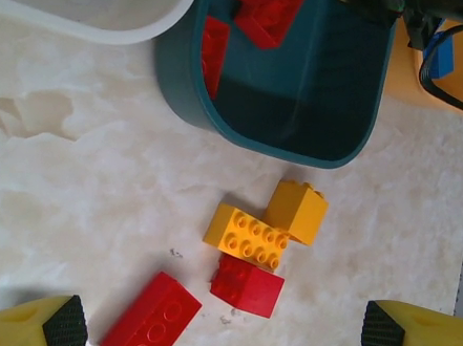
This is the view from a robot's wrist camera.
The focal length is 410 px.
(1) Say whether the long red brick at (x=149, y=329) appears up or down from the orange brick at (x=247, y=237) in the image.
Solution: down
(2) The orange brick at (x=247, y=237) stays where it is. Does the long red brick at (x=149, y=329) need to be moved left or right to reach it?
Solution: right
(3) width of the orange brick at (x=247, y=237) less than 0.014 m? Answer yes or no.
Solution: no
